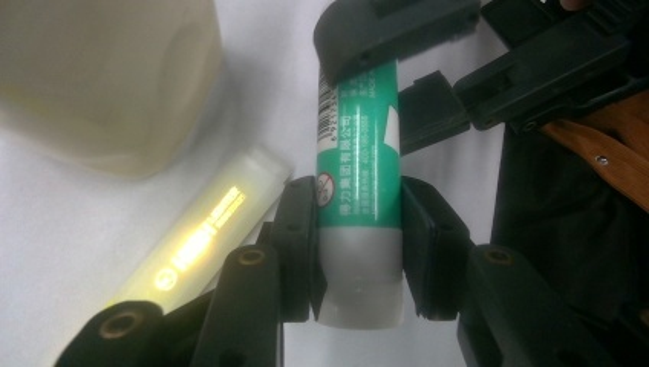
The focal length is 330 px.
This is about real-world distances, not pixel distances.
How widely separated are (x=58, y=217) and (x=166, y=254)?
0.05 metres

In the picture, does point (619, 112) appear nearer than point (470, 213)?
No

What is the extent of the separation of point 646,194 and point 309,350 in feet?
0.82

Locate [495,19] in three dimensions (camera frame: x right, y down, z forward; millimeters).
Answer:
(70, -68, 136)

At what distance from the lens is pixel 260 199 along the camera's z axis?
143 millimetres

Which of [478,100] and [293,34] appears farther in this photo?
[293,34]

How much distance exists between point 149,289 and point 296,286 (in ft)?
0.28

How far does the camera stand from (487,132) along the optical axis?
0.598 ft

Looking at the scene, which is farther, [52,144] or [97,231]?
[97,231]

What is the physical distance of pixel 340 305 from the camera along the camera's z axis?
0.08 m

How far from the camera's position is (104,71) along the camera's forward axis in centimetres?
8.0

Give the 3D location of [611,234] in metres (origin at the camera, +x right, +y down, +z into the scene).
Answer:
(0.194, 0.034, 0.223)

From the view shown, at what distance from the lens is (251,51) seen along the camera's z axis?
168 mm

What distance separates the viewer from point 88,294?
0.437 feet

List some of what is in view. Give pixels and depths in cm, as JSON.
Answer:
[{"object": "green glue stick", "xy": [360, 162], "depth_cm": 8.0}, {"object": "pale marker", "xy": [207, 230], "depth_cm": 13.3}]

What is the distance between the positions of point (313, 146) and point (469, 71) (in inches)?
4.06

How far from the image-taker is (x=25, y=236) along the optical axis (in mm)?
133

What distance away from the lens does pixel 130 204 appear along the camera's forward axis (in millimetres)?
143
